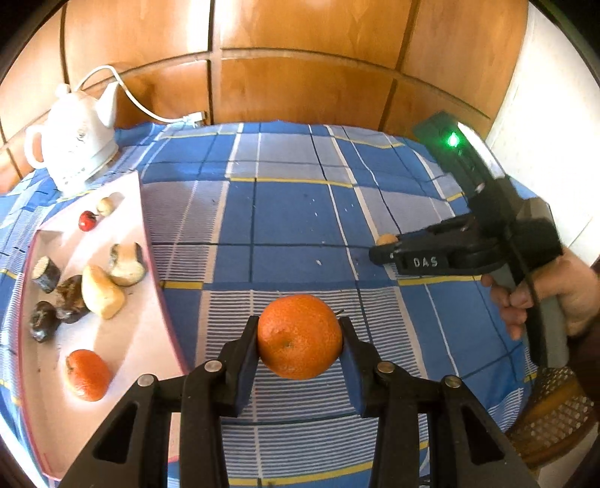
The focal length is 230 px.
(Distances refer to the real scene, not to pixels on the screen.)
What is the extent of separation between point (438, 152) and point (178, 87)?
482 millimetres

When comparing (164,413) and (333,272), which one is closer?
(164,413)

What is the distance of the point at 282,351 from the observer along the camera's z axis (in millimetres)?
95

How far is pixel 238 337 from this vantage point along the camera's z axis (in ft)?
0.53

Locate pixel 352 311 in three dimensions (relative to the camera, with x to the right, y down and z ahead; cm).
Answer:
(4.6, 4.1, 18.7)

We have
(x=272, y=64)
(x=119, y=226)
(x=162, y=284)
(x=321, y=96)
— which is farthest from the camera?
(x=321, y=96)

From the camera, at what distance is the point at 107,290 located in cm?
13.4

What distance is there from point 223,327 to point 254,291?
0.04 metres

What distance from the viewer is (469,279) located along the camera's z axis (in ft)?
0.74

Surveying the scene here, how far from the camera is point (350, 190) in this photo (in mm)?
292

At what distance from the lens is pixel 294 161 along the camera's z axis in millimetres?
315

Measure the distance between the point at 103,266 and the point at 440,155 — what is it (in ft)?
0.97

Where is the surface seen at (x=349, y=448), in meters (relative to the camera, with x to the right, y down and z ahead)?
(0.035, 0.127, 0.117)

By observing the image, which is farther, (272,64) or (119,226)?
(272,64)

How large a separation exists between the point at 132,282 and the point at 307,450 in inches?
7.44

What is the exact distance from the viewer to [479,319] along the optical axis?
0.19 metres

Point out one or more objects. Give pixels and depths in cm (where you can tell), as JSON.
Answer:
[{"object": "pale pear-like fruit", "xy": [102, 291], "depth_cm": 13.1}, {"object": "pink tray", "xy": [132, 219], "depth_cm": 21.0}, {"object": "mandarin", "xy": [299, 336], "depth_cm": 9.6}, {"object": "small red fruit", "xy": [87, 220]}, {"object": "checked cloth", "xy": [293, 210], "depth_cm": 25.4}]

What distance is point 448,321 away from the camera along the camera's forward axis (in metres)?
0.19
